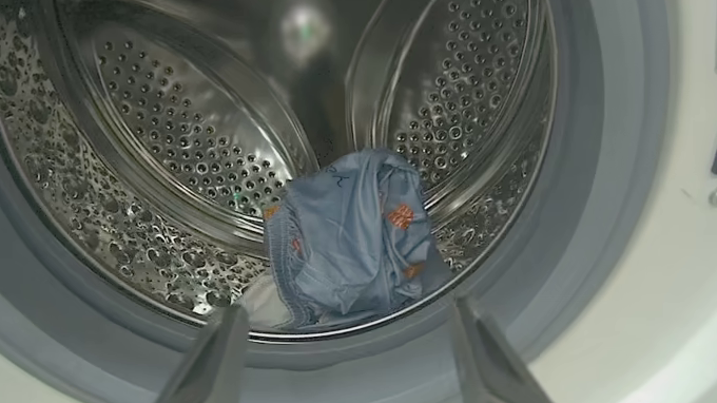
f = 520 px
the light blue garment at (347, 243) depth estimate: 36.6 cm.
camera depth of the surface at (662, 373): 27.9 cm.
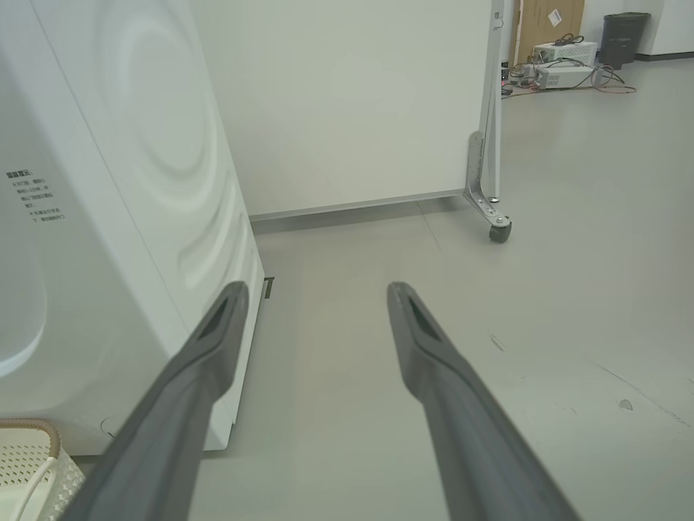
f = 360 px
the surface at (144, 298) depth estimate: 34.8 cm.
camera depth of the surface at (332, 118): 94.1 cm.
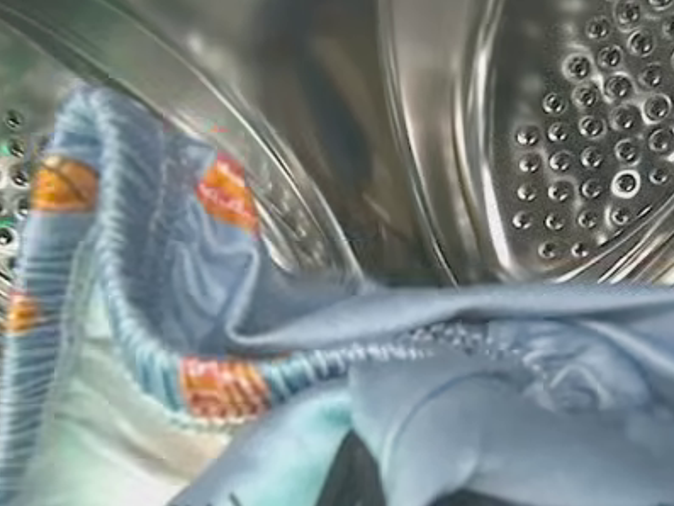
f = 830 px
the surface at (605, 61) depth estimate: 38.8 cm.
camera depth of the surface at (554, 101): 39.6 cm.
